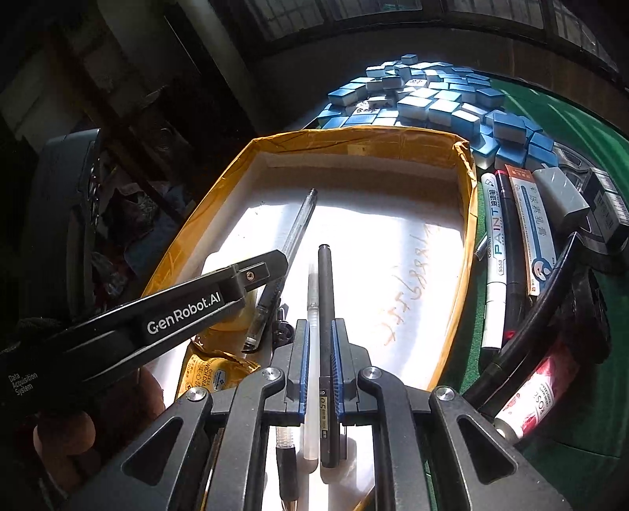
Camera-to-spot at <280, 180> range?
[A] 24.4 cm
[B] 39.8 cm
A
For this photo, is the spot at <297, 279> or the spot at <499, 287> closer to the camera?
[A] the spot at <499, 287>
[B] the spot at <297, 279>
A
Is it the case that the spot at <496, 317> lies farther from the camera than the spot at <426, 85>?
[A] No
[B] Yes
A
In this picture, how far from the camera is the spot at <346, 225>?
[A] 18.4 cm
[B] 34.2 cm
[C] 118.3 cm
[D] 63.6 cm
A
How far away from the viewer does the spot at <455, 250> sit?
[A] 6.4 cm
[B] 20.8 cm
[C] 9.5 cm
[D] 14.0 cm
D
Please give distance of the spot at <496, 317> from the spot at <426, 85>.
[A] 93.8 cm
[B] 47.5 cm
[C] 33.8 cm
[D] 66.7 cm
C
